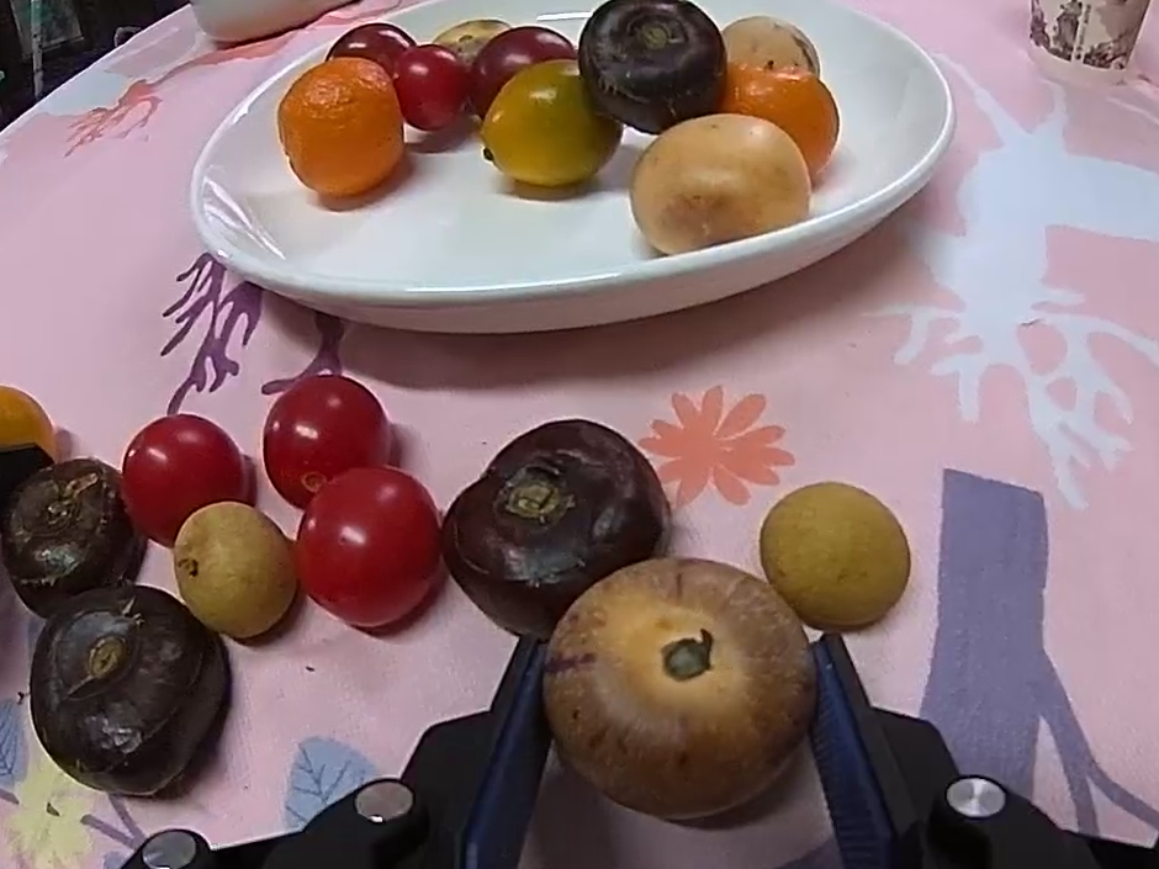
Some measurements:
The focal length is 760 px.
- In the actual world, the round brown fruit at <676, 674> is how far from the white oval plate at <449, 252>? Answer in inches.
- 5.8in
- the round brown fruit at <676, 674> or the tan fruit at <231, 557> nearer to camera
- the round brown fruit
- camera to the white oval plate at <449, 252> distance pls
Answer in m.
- 0.200m
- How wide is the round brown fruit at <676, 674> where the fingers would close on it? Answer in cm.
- 3.8cm
